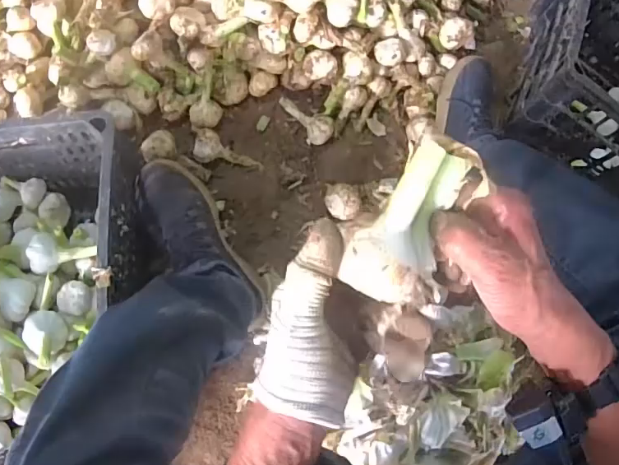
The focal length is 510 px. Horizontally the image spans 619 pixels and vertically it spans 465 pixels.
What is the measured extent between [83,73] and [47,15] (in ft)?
0.398

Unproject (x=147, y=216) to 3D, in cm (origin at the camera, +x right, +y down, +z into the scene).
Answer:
(-22.3, -2.3, 67.3)

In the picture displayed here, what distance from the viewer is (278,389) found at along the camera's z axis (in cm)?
29.0

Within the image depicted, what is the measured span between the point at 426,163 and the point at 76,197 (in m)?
0.605

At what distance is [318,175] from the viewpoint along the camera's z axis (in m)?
0.782

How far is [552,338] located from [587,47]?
83.1cm

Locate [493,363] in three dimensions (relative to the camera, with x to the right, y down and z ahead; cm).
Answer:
(26.5, 18.0, 66.8)

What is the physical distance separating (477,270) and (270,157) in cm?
53.8

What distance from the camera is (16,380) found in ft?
1.782

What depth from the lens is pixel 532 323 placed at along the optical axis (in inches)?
11.95

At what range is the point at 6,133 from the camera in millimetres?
532

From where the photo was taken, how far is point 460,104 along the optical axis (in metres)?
0.733

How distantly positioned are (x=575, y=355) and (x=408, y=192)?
16.1 centimetres

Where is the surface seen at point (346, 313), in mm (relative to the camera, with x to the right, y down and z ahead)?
(25, 54, 335)

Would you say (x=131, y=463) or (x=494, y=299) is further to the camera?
(x=131, y=463)

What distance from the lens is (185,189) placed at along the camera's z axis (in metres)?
0.656

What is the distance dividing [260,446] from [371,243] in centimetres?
14.0

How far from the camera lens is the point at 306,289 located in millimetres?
284

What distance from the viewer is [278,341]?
0.289 metres
